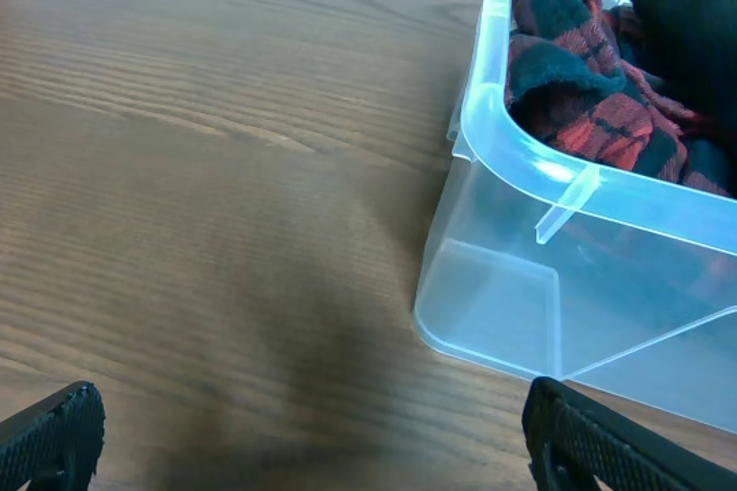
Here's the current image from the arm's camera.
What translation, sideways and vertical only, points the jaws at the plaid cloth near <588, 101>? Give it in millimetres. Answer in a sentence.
I'd say 100 mm to the right and 50 mm up.
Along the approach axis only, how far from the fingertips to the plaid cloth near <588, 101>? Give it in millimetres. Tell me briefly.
About 90 mm.
